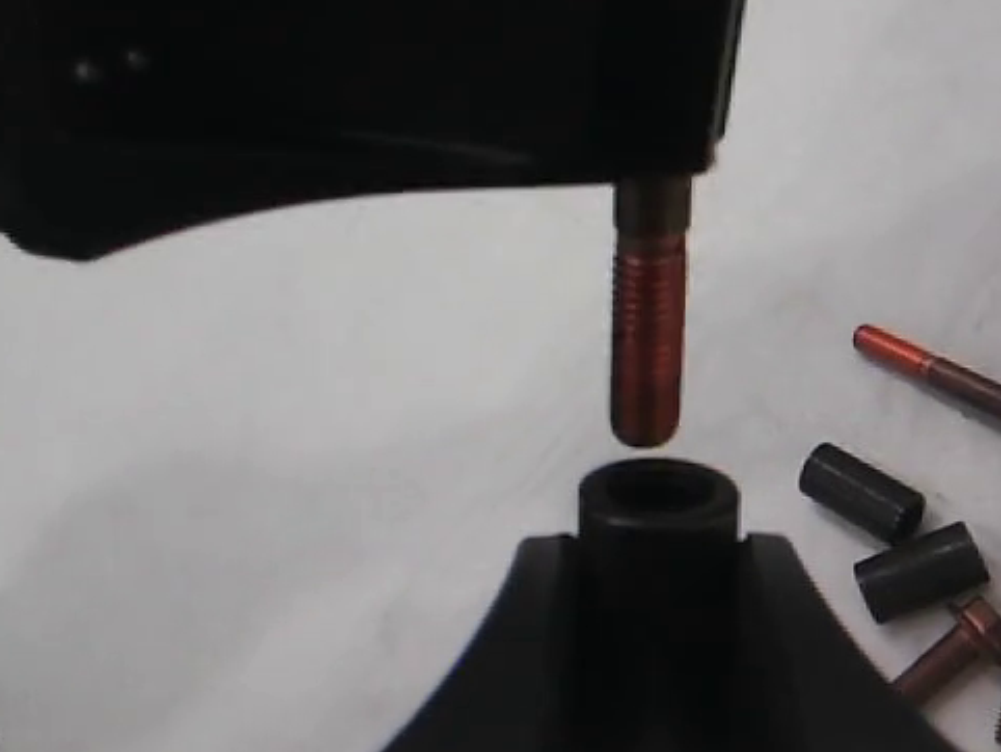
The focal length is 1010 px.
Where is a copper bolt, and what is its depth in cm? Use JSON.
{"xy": [979, 638], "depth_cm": 26.5}
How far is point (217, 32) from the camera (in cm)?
7.4
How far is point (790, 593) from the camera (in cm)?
9.9
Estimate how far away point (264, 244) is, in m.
0.48
